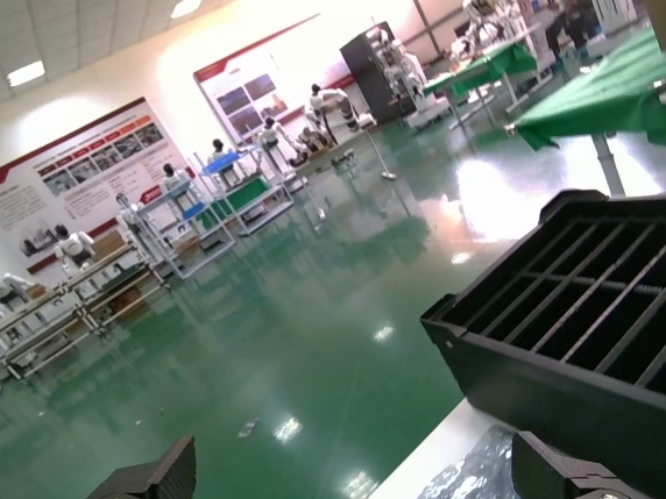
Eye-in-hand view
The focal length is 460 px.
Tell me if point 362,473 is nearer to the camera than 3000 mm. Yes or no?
yes
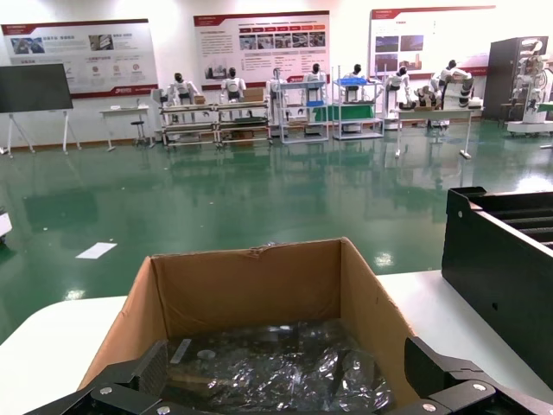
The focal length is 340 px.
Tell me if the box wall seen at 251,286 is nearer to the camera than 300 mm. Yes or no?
no
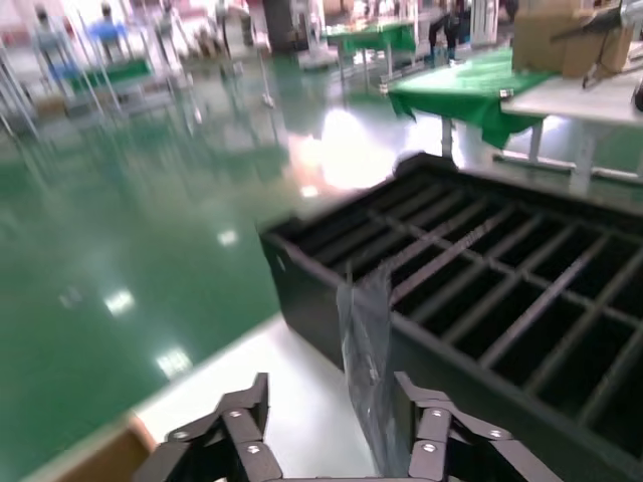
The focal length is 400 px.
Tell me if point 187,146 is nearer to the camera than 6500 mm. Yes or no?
yes
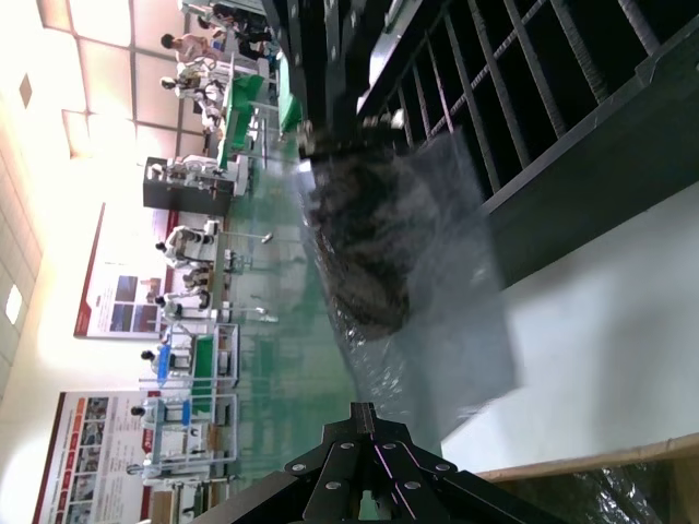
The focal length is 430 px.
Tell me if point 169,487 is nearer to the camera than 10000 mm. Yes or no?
yes
